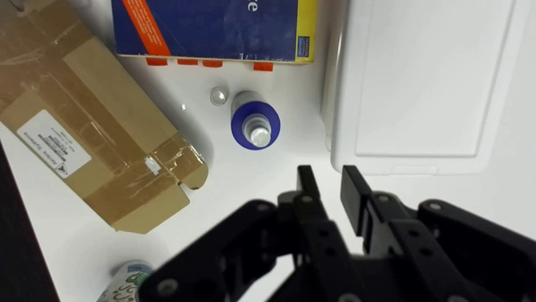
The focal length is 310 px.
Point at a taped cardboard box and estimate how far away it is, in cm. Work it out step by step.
Position in the image: (78, 111)
Edge pixels: (41, 158), (132, 79)
Apparent size = √((132 − 41)² + (158 − 79)²) = 121 px
Physical size ≈ 15.0 cm
Depth = focal length × physical size / apparent size = 310 × 15.0 / 121 = 38.4 cm
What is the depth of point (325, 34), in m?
0.431
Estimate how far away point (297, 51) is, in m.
0.389
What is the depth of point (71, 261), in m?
0.466
